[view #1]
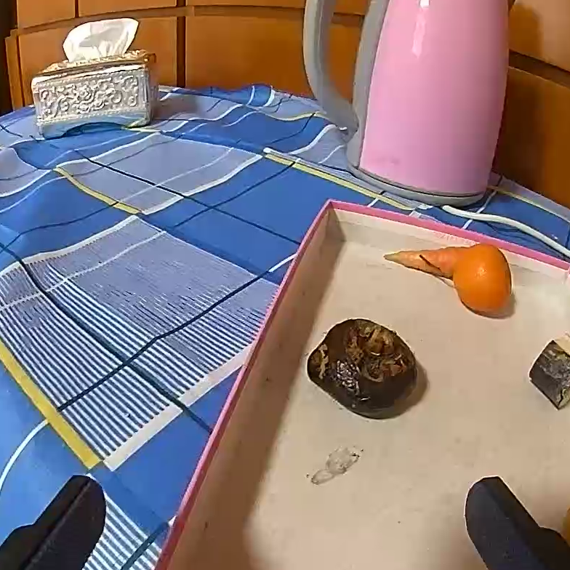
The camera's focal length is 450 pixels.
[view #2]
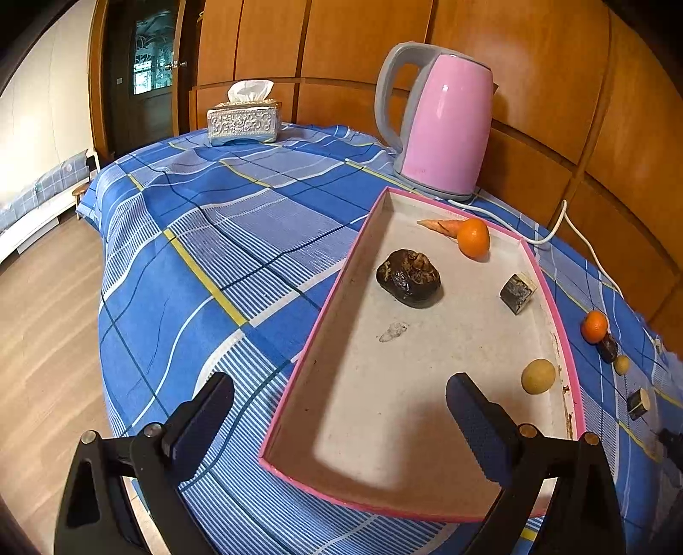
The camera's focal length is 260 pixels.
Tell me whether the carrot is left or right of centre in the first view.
Right.
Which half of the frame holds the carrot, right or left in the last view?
Right.
